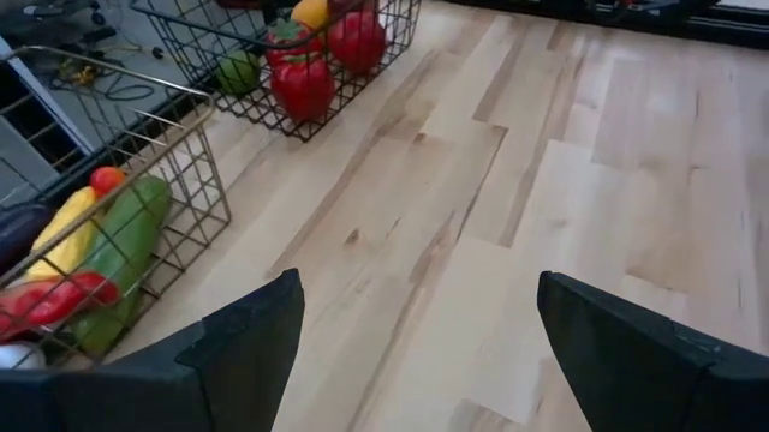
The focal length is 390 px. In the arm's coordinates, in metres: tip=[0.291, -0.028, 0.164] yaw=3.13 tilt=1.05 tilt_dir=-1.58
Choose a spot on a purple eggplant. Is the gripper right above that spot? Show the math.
Purple eggplant: pixel (25, 217)
Spot straight below the gripper: (406, 430)
Offset right in the picture ≈ -0.314 m
Offset up in the picture ≈ 0.152 m
Picture right, in the arm's axes = (cos(yaw), sin(yaw)) = (cos(3.13), sin(3.13)) = (-1.000, 0.012)
Picture up, in the arm's axes = (-sin(yaw), cos(yaw)) = (-0.012, -1.000)
Move = offset right × picture right + offset up × picture up = -0.314 × (-1.000, 0.012) + 0.152 × (-0.012, -1.000) = (0.312, -0.156) m
Target = tip + move = (0.291, -0.028) + (0.312, -0.156) = (0.603, -0.184) m
Length of the move = √(0.312² + (-0.156)²) = 0.349 m
Lined up (within 0.02 m)? 0.349 ≥ 0.02, so no
